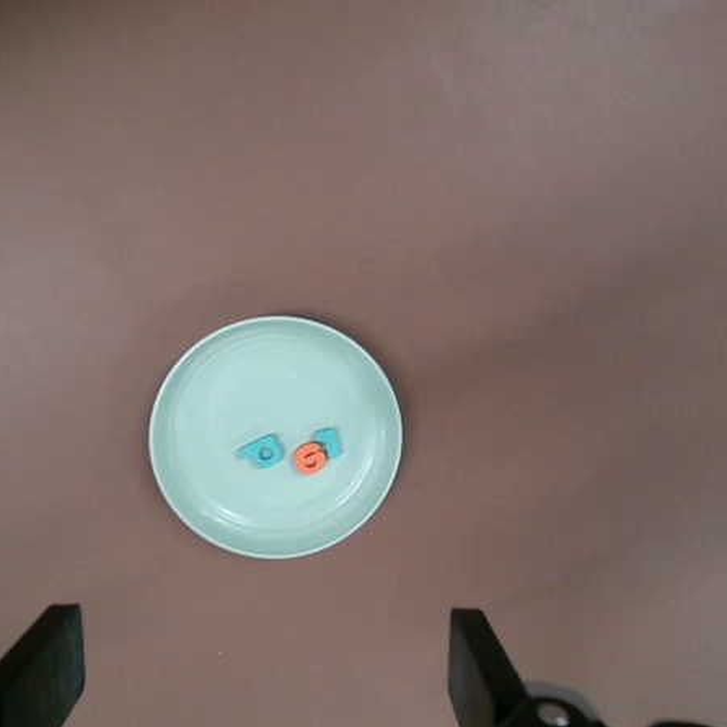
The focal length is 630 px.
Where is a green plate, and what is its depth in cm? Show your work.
Position in the image: (274, 419)
Opposite edges: (150, 437), (401, 437)
Apparent size = 401 − 150 = 251 px
True size ≈ 19.9 cm
Depth = focal length × true size ÷ apparent size = 630 × 19.9 ÷ 251 = 49.9 cm
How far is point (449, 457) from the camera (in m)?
0.54
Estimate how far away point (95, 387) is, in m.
0.50
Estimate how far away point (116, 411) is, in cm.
50.9
